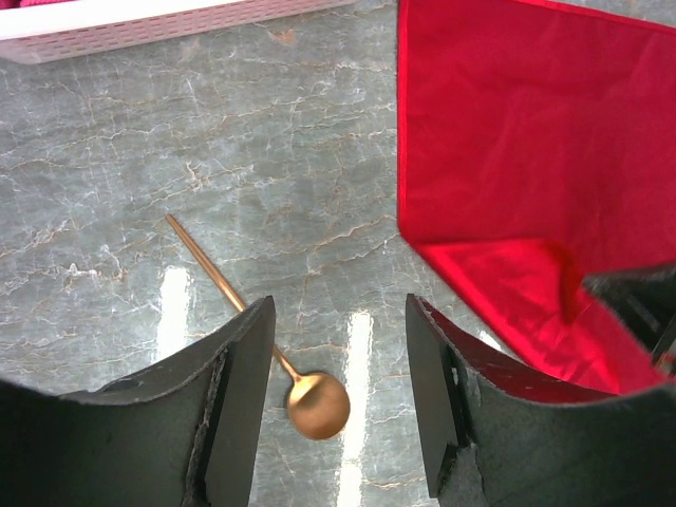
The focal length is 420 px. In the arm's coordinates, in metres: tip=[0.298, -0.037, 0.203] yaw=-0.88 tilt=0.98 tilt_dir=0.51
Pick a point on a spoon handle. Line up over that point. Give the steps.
Spoon handle: pixel (188, 242)
Spot straight below the gripper: (282, 297)
Gap right in the picture ≈ -0.073 m
Gap up in the picture ≈ 0.044 m
Picture right, in the arm's axes = (cos(yaw), sin(yaw)) = (cos(-0.88), sin(-0.88)) = (0.637, -0.771)
Picture up, in the arm's axes = (-sin(yaw), cos(yaw)) = (0.771, 0.637)
Move = gap right × picture right + gap up × picture up = -0.073 × (0.637, -0.771) + 0.044 × (0.771, 0.637) = (-0.013, 0.084) m
Target = tip + move = (0.298, -0.037) + (-0.013, 0.084) = (0.285, 0.047) m
Length of the move = √((-0.013)² + 0.084²) = 0.085 m
Lined up before moving (within 0.02 m)? 0.085 ≥ 0.02, so no
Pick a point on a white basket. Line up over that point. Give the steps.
White basket: pixel (38, 34)
Spot straight below the gripper: (282, 297)
Gap right in the picture ≈ -0.138 m
Gap up in the picture ≈ 0.140 m
Picture right, in the arm's axes = (cos(yaw), sin(yaw)) = (cos(-0.88), sin(-0.88)) = (0.637, -0.771)
Picture up, in the arm's axes = (-sin(yaw), cos(yaw)) = (0.771, 0.637)
Move = gap right × picture right + gap up × picture up = -0.138 × (0.637, -0.771) + 0.140 × (0.771, 0.637) = (0.020, 0.196) m
Target = tip + move = (0.298, -0.037) + (0.020, 0.196) = (0.318, 0.159) m
Length of the move = √(0.020² + 0.196²) = 0.197 m
Lined up before moving (within 0.02 m)? 0.197 ≥ 0.02, so no
